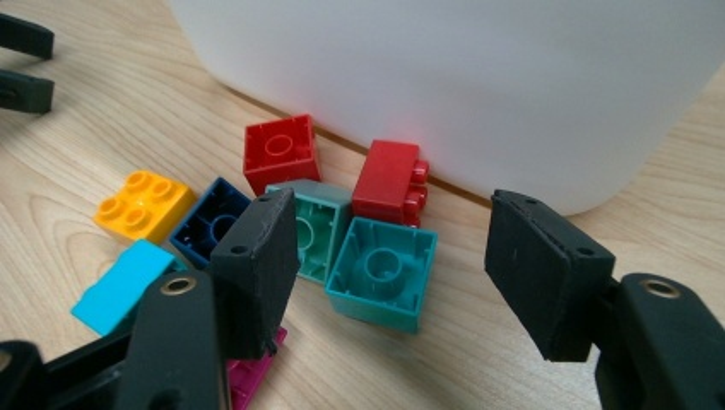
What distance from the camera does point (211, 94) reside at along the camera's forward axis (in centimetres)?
23.7

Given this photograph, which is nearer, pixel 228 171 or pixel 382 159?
pixel 382 159

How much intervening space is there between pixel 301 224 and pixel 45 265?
0.129 metres

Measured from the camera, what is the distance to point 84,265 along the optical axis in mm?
169

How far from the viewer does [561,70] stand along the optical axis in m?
0.096

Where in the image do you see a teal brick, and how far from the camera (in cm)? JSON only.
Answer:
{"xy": [382, 272], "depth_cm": 13.5}

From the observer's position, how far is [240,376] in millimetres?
122

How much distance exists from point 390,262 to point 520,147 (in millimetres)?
58

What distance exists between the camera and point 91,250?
0.174 m

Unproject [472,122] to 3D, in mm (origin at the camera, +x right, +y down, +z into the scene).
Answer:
(37, -28, 125)

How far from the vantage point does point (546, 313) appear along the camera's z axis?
0.076 metres

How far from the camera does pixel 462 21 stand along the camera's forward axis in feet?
0.328

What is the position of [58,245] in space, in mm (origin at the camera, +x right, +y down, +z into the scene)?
(-146, 20, 178)

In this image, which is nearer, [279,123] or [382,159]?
[382,159]

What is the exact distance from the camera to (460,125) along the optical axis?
0.129 meters

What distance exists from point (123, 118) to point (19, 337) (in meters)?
0.137

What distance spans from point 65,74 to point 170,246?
0.215 m

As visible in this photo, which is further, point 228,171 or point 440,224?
point 228,171
